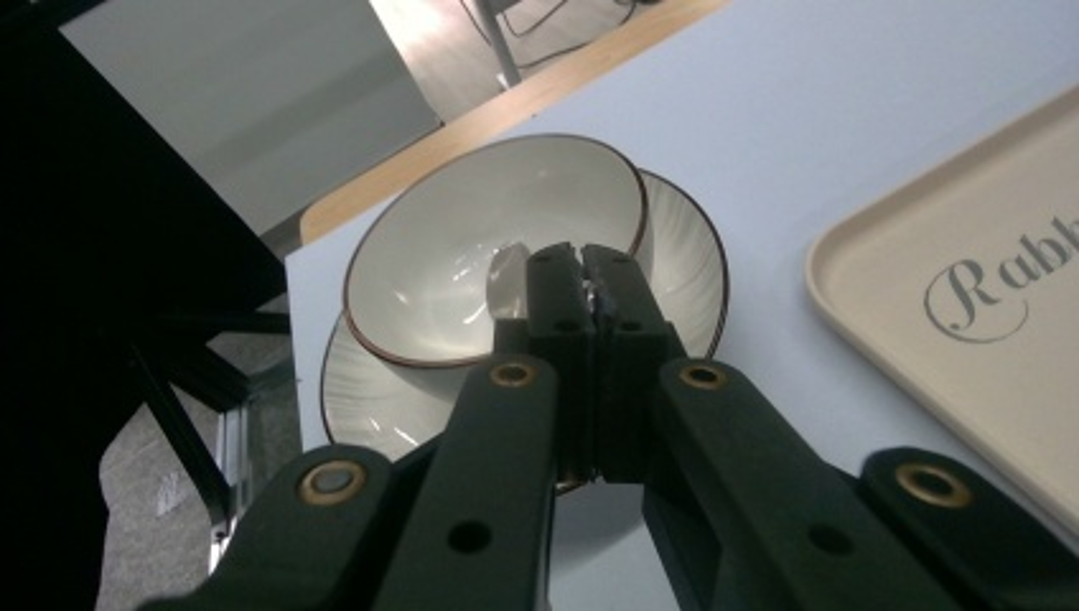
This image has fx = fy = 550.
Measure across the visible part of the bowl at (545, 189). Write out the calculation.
True size ≈ 11.3 cm
Edge pixels: (357, 339), (630, 163)
Size in the image = √((630 - 357)² + (339 - 163)²) = 325 px
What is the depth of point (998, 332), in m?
0.182
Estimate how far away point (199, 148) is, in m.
1.424
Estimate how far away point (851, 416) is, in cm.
18.4
